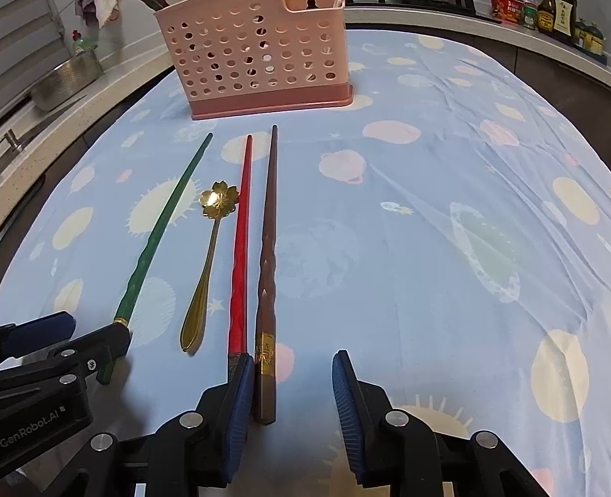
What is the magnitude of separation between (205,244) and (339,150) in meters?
0.123

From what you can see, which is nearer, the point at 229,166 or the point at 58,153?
the point at 229,166

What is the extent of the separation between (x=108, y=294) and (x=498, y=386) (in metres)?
0.225

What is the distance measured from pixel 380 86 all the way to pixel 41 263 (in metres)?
0.404

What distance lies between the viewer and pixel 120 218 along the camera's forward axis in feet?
0.714

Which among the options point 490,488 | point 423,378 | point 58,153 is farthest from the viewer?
point 58,153

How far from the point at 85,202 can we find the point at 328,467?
12.35 inches

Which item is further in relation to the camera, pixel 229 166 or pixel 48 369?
pixel 229 166

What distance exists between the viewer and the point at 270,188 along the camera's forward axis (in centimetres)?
20.6

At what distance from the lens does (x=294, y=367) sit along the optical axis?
124 mm

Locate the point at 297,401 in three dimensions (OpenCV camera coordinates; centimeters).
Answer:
(-0.3, 6.3, 11.4)

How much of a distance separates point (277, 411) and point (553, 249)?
18.6 cm

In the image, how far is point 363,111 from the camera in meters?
0.269

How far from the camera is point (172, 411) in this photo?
4.53 inches

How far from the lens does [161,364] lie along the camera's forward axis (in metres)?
0.132

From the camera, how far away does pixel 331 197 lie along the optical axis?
0.192 metres

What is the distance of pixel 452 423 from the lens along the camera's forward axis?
0.097m

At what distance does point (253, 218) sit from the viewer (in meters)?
0.189

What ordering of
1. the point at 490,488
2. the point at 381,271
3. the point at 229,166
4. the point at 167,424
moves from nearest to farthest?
1. the point at 490,488
2. the point at 167,424
3. the point at 381,271
4. the point at 229,166

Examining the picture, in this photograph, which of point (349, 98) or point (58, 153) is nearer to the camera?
point (349, 98)

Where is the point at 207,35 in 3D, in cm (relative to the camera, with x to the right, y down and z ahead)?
(-9.1, -21.4, 23.3)

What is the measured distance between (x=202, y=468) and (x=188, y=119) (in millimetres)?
356

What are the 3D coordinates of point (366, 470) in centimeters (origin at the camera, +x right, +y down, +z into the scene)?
(1.6, 5.3, 5.8)
